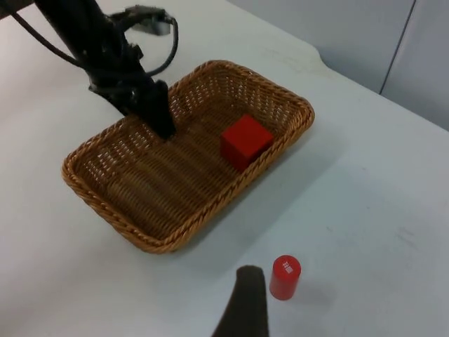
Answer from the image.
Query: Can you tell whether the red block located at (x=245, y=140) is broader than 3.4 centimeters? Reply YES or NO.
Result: YES
